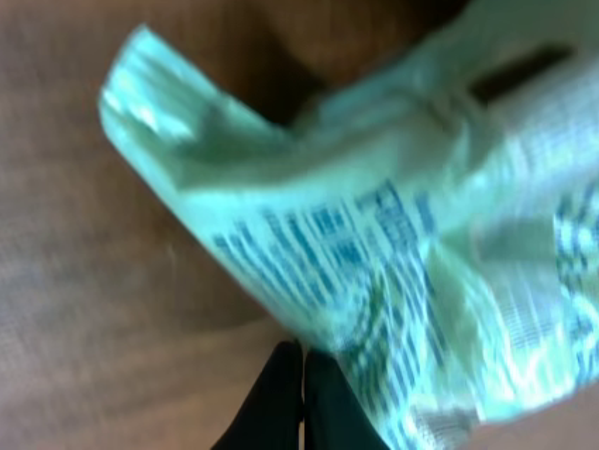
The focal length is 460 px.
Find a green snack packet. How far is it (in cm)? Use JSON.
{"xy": [430, 222], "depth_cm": 7.4}
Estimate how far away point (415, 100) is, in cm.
7.6
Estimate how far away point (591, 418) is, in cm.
18.4
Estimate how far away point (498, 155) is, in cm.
7.0
